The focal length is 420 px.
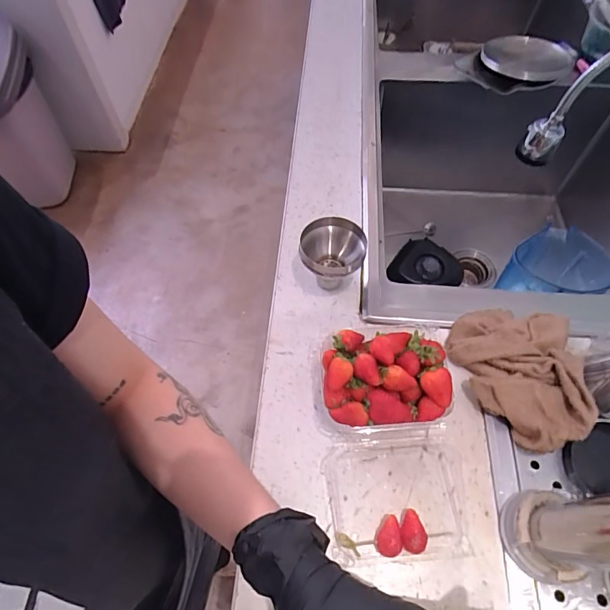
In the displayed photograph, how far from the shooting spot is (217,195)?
5.429 ft

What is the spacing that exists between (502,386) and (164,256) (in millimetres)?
1392

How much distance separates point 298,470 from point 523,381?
27.0cm

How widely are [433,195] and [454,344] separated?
2.062 feet

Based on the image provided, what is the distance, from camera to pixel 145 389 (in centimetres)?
34.0

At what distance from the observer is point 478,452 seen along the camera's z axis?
1.521 ft

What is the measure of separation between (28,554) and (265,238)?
151.5cm

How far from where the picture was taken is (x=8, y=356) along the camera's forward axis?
0.659 feet

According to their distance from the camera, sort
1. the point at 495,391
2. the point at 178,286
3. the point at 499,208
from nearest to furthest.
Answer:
1. the point at 495,391
2. the point at 499,208
3. the point at 178,286

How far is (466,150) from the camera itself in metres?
1.137

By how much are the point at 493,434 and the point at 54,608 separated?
437 millimetres

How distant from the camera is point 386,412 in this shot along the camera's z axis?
0.430m

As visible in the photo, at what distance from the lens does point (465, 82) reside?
85.3 cm

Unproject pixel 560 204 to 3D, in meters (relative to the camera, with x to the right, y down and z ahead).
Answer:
(0.630, -0.247, 1.027)

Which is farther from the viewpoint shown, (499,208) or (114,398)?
(499,208)

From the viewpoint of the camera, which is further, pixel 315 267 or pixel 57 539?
pixel 315 267

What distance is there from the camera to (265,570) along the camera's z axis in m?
0.272

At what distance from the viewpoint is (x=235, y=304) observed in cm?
148.9

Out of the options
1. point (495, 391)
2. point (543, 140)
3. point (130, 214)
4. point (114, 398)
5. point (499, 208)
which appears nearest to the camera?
point (114, 398)

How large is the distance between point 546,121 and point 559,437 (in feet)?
1.406

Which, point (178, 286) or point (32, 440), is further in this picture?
point (178, 286)

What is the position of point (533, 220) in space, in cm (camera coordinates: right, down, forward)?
(54.9, -20.2, 100.3)

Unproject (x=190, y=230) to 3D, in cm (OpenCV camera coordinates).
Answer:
(-44.4, -28.9, 161.5)
